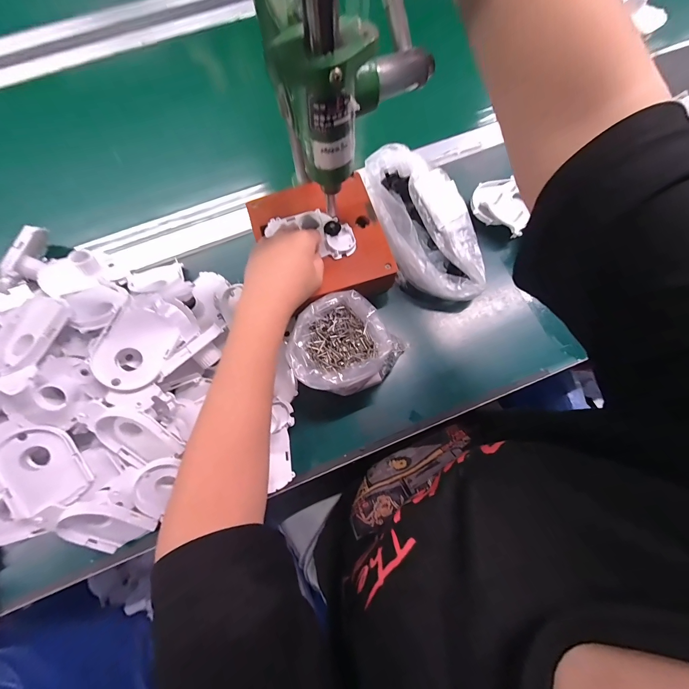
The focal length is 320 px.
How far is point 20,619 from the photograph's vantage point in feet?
1.613

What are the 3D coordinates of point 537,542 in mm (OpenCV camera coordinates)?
(117, 120, 197)

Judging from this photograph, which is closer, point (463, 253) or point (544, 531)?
point (544, 531)

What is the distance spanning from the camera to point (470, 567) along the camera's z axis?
0.212m

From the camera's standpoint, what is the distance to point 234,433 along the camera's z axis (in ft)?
0.842

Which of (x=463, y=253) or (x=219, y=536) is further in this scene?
(x=463, y=253)

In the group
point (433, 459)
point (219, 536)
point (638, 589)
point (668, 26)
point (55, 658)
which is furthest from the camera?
point (668, 26)

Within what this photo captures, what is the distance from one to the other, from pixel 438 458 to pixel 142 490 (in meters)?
0.334

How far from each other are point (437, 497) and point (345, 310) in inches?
8.40

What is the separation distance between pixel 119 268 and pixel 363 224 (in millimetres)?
339

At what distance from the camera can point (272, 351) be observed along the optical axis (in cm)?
28.1

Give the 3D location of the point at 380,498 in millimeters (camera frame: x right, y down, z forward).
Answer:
(41, 172, 362)

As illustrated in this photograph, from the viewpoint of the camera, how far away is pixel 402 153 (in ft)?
1.510

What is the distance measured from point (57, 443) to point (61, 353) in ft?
0.313

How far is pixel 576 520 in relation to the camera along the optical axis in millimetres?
189

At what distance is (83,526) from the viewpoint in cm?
33.4

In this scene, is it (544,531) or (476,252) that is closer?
(544,531)

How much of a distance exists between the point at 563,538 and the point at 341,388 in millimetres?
210

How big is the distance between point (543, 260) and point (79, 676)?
2.820ft

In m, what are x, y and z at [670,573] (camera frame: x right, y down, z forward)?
(0.155, 0.109, 0.154)

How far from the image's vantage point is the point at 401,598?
0.216 meters

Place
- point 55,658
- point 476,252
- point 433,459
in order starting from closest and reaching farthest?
point 433,459 < point 476,252 < point 55,658

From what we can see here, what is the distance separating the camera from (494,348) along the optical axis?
0.402 m
